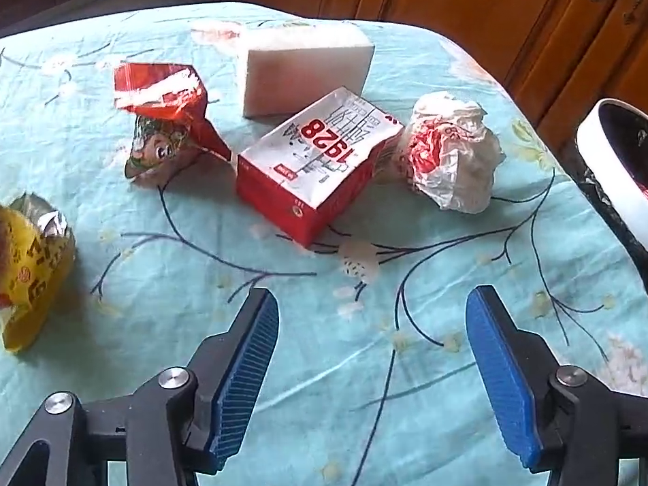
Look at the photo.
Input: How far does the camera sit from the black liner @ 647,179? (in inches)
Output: That's 14.3 in.
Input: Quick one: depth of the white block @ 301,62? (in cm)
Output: It's 24.4 cm away.
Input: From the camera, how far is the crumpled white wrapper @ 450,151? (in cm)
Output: Depth: 21.2 cm.
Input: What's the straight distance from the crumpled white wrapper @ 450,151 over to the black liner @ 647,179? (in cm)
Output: Somewhere around 28.3 cm.
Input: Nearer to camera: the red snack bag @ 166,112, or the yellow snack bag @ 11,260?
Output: The yellow snack bag sits closer.
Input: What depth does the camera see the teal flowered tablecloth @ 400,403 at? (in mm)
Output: I'd say 160 mm.
